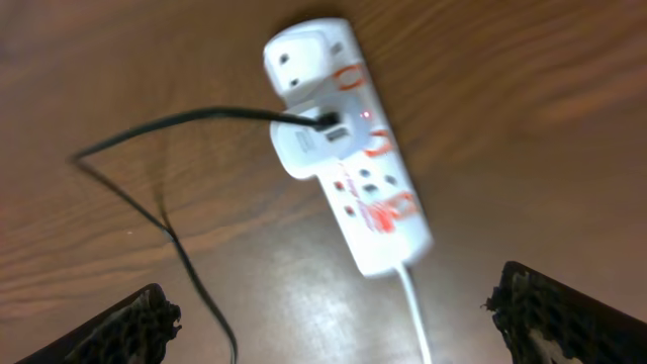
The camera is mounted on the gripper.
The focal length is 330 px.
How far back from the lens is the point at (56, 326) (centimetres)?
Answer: 35.2
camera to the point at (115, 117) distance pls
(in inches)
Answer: 11.8
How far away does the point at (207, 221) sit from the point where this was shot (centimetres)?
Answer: 30.9
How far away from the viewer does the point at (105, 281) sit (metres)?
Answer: 0.335
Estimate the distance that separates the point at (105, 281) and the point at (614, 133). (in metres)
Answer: 0.481
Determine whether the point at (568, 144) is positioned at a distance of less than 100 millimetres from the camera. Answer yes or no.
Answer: No
